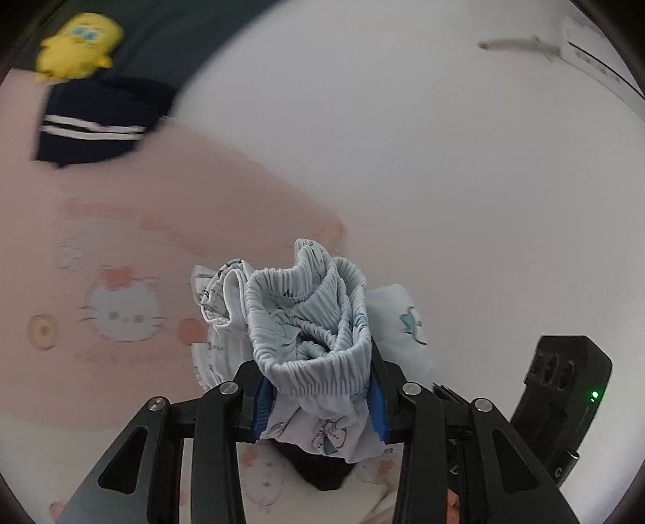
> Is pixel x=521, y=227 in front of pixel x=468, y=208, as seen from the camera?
Yes.
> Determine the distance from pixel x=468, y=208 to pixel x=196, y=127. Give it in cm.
72.4cm.
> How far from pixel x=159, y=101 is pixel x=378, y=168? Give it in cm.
68.8cm.
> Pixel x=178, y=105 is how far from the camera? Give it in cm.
38.8cm.
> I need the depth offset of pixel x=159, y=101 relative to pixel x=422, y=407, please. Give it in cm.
23.1cm.
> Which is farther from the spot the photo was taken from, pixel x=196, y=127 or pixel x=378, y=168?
Pixel x=378, y=168.
